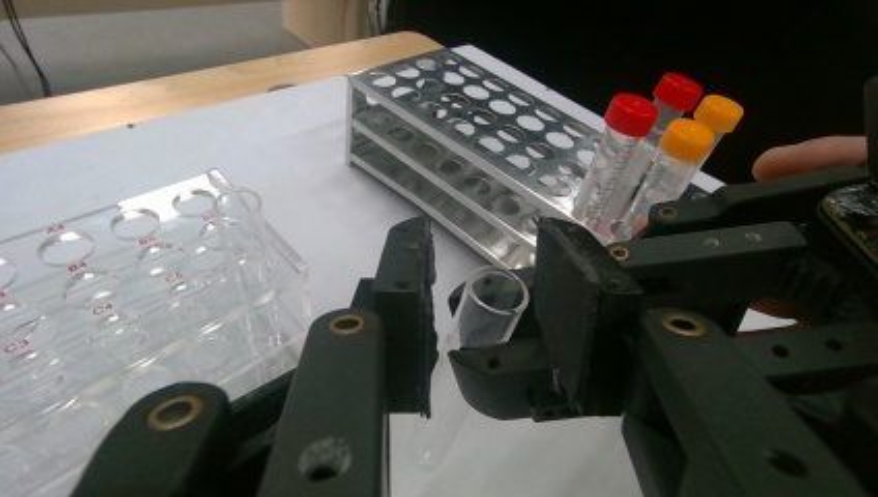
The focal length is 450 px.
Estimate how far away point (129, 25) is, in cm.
188.5
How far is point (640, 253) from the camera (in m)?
0.119
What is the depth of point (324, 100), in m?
0.413
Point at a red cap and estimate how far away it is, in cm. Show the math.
Pixel: (632, 112)
Opposite edges: (609, 104), (652, 125)
Apparent span = √((652 - 609)² + (125 - 104)²) = 48 px
Physical span ≈ 2.0 cm
Depth = focal length · physical span / apparent span = 450 · 2.0 / 48 = 18.8 cm
